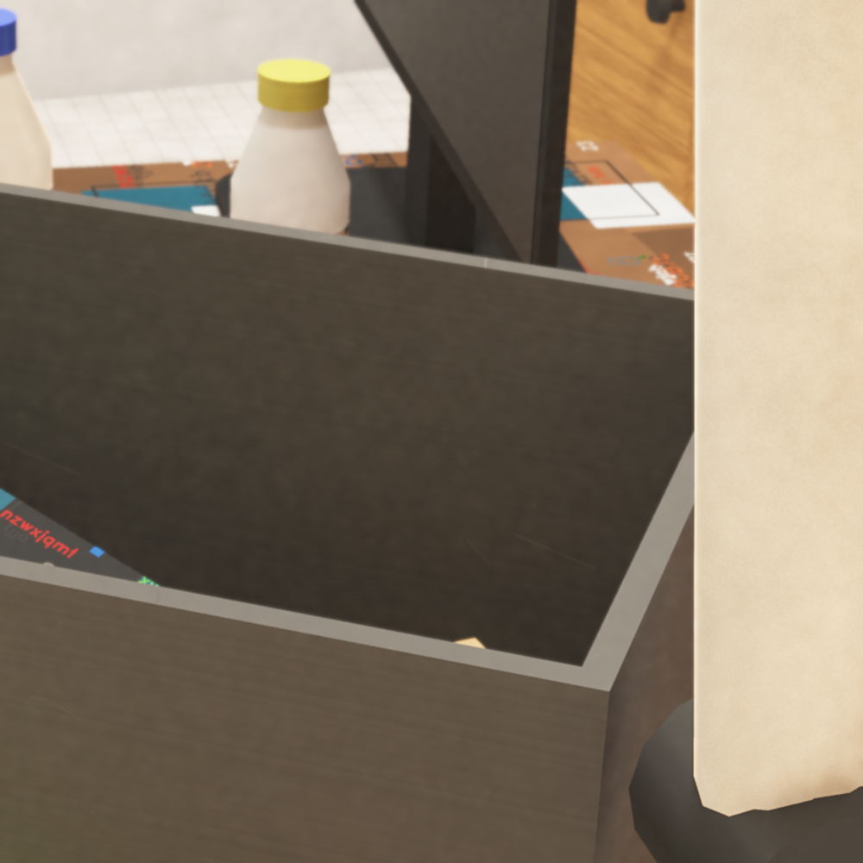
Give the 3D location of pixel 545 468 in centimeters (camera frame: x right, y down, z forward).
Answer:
(3.9, 1.3, 89.9)

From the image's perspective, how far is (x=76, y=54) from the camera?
11.179ft

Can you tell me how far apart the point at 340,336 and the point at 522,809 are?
0.282m

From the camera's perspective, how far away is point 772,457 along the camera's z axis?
0.538 metres

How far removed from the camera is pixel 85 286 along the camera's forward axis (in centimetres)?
92.1

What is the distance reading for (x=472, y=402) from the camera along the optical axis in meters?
0.897

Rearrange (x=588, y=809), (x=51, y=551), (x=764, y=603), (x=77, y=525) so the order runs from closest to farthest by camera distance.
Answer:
(x=764, y=603), (x=588, y=809), (x=51, y=551), (x=77, y=525)

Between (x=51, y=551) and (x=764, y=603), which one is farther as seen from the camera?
(x=51, y=551)

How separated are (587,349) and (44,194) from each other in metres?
0.198

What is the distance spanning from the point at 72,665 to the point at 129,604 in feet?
0.086

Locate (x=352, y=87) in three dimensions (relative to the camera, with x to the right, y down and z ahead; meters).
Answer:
(-0.106, -0.461, 3.528)

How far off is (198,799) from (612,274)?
695mm

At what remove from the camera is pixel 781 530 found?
1.788 ft

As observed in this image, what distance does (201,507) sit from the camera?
0.945 meters

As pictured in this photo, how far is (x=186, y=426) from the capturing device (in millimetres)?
933

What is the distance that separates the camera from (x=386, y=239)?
52.42 inches

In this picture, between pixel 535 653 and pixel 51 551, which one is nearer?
pixel 51 551

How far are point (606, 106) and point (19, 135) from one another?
1257mm

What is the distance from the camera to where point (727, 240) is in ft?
1.714

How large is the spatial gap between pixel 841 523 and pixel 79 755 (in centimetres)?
23.5

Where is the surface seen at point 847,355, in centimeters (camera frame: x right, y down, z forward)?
(8.3, -1.5, 52.8)

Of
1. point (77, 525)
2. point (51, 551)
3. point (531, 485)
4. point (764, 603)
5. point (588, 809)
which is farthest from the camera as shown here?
point (77, 525)
